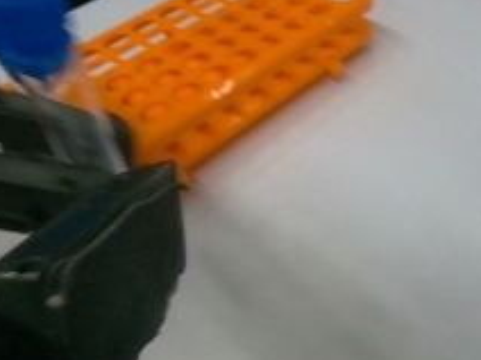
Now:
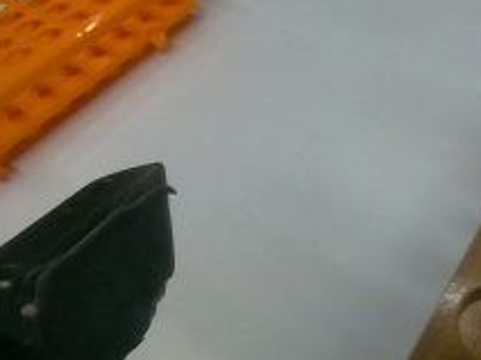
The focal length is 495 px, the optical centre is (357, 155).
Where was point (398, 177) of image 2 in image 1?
out of view
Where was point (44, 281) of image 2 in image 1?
on the gripper
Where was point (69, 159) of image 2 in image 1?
[246, 179]
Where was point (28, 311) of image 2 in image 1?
on the gripper
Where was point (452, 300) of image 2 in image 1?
out of view
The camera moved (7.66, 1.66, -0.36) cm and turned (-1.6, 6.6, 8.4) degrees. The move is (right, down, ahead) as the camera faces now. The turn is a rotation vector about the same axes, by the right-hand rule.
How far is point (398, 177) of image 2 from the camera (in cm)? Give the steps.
Same point in image 1: out of view, so can't triangulate
Estimated depth ≈ 27.2 cm
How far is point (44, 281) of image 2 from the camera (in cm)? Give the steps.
Same point in image 1: it moves with the camera, so can't triangulate
Estimated depth ≈ 5.6 cm
